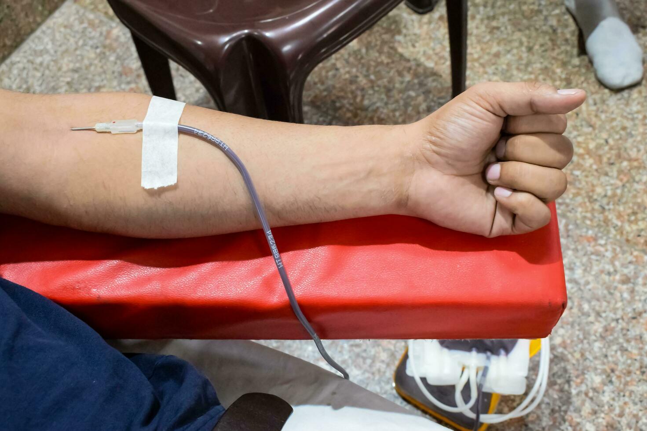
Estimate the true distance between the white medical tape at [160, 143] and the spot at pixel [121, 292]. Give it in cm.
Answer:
10.6 cm
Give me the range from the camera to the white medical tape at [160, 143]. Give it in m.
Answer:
0.540 m
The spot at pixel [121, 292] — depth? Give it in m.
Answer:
0.537 m
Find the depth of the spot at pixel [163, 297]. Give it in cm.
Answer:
53.3 cm
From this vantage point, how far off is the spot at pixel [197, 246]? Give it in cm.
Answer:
56.0 cm
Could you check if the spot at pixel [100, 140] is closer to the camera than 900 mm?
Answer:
Yes
